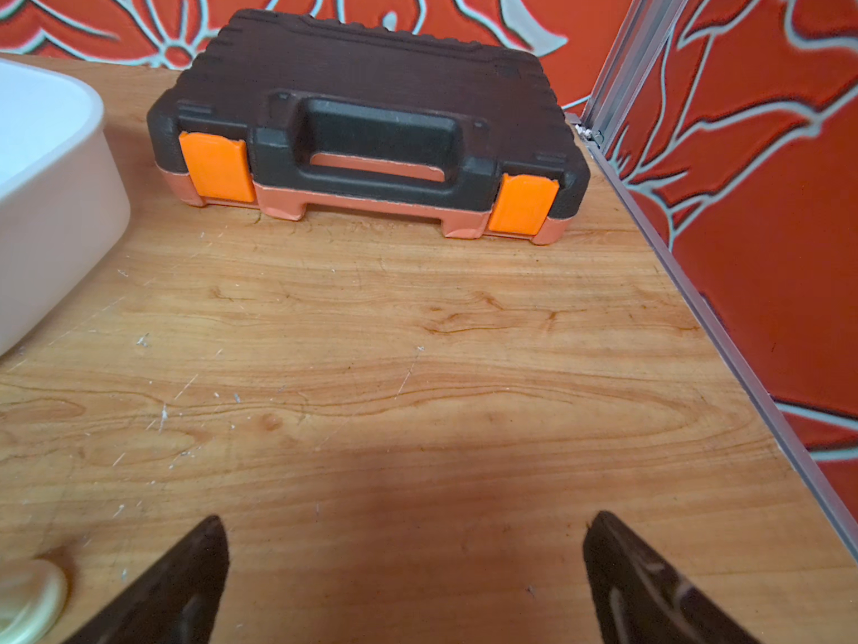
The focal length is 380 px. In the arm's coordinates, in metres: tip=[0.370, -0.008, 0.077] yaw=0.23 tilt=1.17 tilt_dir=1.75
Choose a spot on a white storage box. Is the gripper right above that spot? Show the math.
White storage box: pixel (6, 198)
Going straight down, the gripper lands at: (389, 578)
Error right in the image ~ -0.163 m
Error up in the image ~ 0.105 m
Image right, in the arm's axes = (cos(yaw), sin(yaw)) = (cos(0.23), sin(0.23)) = (0.974, 0.228)
Image up, in the arm's axes = (-sin(yaw), cos(yaw)) = (-0.228, 0.974)
Move = error right * image right + error up * image up = -0.163 * (0.974, 0.228) + 0.105 * (-0.228, 0.974) = (-0.183, 0.065) m
New position = tip + move = (0.370, -0.008) + (-0.183, 0.065) = (0.187, 0.057) m
Length of the move = sqrt((-0.183)**2 + 0.065**2) = 0.194 m
Lined up (within 0.02 m)? 0.194 >= 0.02, so no
